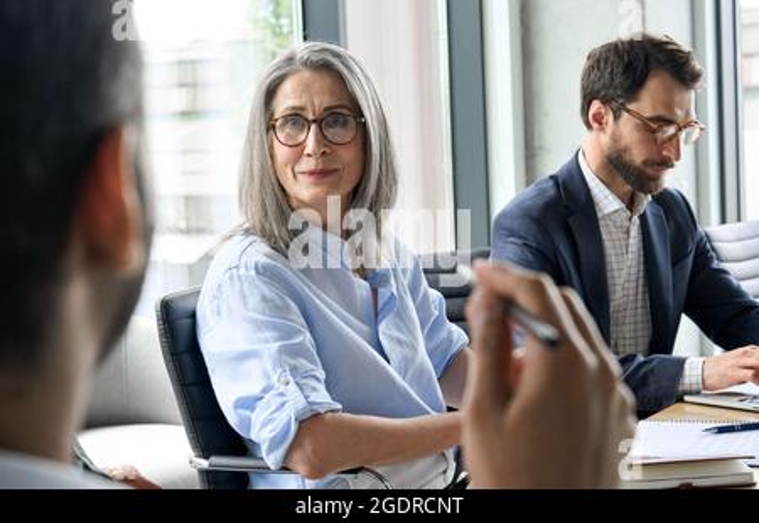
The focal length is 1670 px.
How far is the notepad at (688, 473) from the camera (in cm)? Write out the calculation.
Edge pixels: (621, 476), (753, 472)
True span ≈ 14.6 cm
Apparent span = √((753 − 621)² + (476 − 472)²) = 132 px
Depth = focal length × true span ÷ apparent span = 1670 × 14.6 ÷ 132 = 184.7 cm
